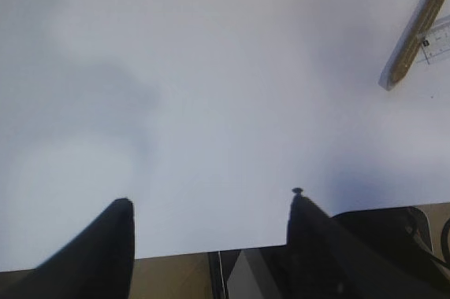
(1) Lateral offset, tool tip to the ruler? No need to be exact.
Solution: right: 21cm
(2) Tell me the along-axis distance from the gripper's tips to the ruler. No need to be exact.
Solution: 26cm
